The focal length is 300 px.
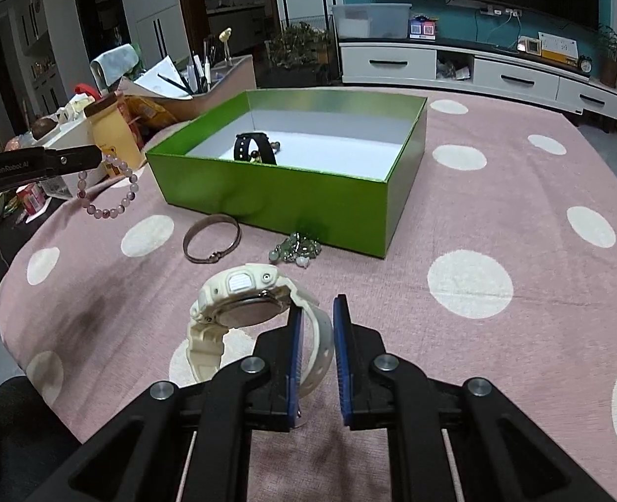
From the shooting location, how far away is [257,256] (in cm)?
26.6

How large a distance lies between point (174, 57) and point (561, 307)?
3124 mm

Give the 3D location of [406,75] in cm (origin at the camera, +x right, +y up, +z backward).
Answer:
(60.0, 106.9, -157.1)

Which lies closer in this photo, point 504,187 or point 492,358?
point 492,358

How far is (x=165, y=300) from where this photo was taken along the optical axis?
24.2 cm

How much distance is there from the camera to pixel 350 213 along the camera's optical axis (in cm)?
22.6

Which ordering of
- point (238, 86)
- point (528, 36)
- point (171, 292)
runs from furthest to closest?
point (528, 36) > point (238, 86) > point (171, 292)

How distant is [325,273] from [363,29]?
1844mm

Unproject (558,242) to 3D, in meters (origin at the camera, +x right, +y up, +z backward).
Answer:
(0.240, 0.003, -0.220)

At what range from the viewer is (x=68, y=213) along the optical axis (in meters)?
0.363

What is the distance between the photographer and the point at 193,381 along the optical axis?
0.187m

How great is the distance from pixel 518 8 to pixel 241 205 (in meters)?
2.214

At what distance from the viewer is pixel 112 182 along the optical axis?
0.414m

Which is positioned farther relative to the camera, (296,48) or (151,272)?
(296,48)

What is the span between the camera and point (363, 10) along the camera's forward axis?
4.461ft

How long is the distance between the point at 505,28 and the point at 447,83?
0.679m

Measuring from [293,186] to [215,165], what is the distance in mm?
80

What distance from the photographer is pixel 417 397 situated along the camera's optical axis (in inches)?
2.46

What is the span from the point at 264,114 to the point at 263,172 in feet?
0.816

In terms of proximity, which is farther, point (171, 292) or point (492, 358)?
point (171, 292)

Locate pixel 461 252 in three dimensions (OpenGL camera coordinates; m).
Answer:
(0.130, -0.003, -0.236)

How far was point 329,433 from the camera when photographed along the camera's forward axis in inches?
6.11

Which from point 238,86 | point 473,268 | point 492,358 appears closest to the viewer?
point 492,358
